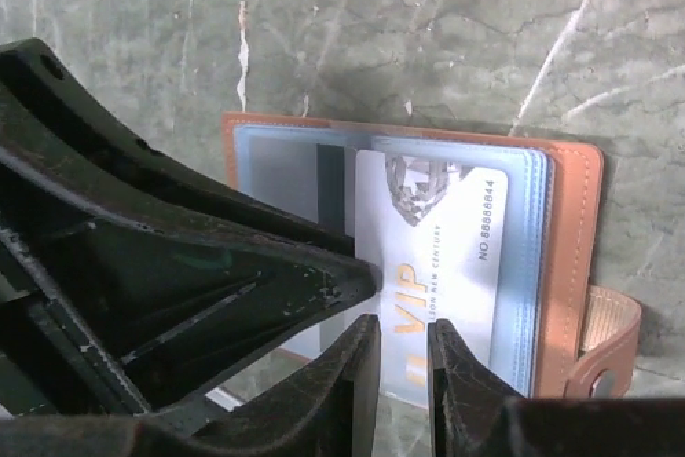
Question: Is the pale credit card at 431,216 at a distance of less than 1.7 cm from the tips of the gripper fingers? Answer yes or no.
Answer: no

